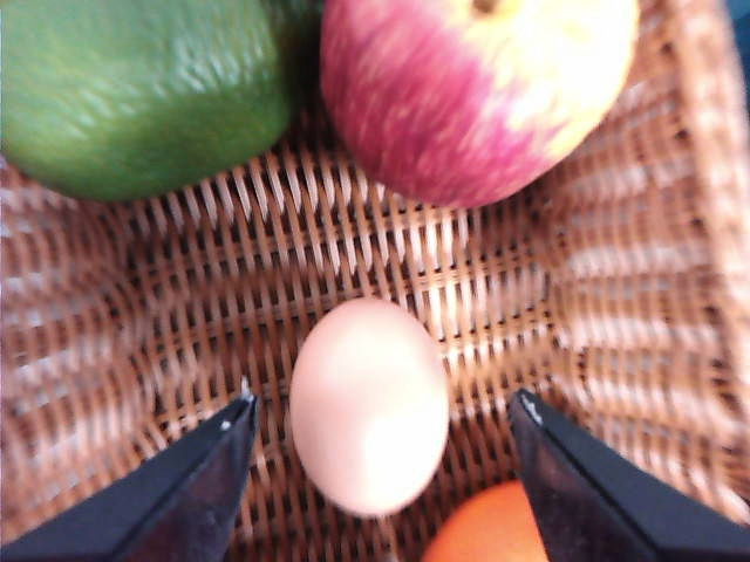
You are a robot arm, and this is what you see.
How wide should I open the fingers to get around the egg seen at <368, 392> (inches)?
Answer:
1.7 in
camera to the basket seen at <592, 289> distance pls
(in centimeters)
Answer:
16.3 cm
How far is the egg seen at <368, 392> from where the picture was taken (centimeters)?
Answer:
13.4 cm
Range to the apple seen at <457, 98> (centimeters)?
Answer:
10.4 cm
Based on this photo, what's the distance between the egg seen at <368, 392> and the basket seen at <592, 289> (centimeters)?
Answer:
7.7 cm
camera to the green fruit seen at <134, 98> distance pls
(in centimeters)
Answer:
11.4 cm
